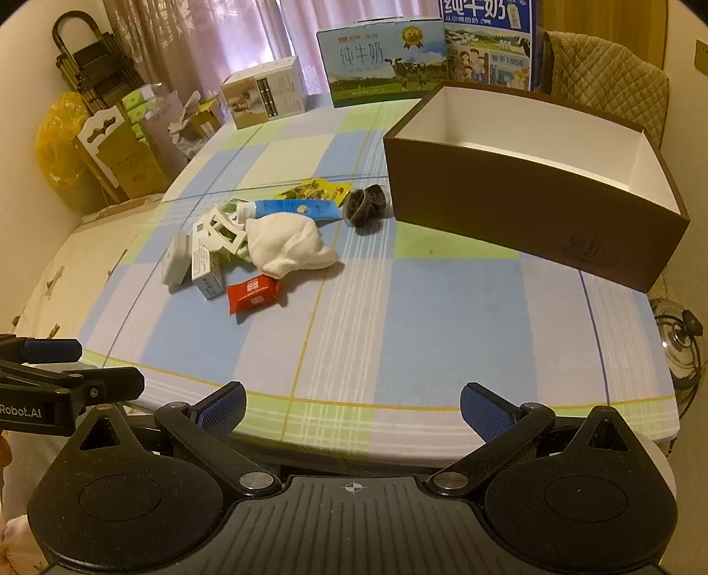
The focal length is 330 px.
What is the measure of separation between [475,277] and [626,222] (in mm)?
180

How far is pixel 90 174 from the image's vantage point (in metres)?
1.14

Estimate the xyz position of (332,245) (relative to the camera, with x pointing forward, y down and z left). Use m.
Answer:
(0.406, -0.075, 0.025)

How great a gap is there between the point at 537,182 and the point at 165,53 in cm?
207.5

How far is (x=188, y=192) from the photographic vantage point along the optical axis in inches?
22.81

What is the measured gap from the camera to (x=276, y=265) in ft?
1.16

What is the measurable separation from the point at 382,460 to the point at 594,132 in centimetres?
53.6

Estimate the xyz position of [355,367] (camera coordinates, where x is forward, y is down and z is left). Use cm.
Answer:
(30.3, 5.6, -0.2)

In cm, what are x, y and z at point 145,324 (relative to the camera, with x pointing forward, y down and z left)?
(38.7, 2.5, 28.1)

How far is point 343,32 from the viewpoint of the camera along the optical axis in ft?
1.72

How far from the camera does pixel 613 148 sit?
35.4 cm

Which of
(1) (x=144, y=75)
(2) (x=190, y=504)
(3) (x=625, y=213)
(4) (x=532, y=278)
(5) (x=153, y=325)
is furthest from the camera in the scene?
(1) (x=144, y=75)

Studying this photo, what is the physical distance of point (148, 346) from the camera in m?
0.36

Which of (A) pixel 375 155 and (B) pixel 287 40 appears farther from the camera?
(B) pixel 287 40

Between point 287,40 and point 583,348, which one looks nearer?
point 583,348

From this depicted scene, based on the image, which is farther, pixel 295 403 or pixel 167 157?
pixel 167 157

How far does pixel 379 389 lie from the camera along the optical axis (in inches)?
11.25

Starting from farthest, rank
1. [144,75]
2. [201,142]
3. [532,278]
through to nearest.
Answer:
[144,75], [201,142], [532,278]

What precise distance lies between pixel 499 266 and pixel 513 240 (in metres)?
0.04

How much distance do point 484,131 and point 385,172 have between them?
0.19 metres

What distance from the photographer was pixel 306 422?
0.913 feet

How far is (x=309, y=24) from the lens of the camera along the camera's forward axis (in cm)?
116.9

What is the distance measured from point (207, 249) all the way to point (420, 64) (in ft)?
1.98
